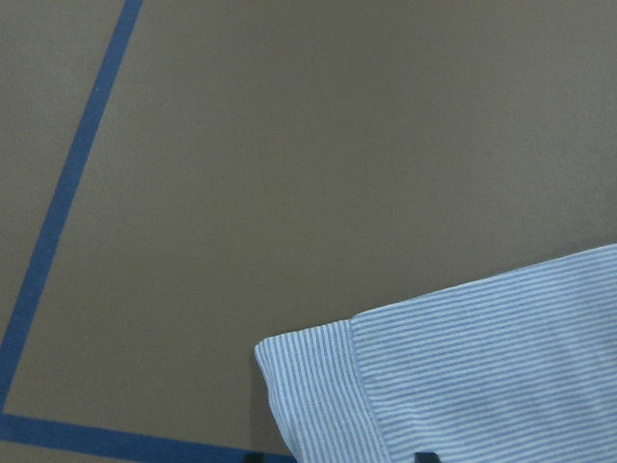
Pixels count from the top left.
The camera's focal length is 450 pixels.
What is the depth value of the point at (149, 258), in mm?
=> 208 mm
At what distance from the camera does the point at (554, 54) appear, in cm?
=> 25.6 cm
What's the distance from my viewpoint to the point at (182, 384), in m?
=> 0.189 m
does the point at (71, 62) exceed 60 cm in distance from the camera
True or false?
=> False
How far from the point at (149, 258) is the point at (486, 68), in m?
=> 0.206 m
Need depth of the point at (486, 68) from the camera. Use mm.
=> 251 mm
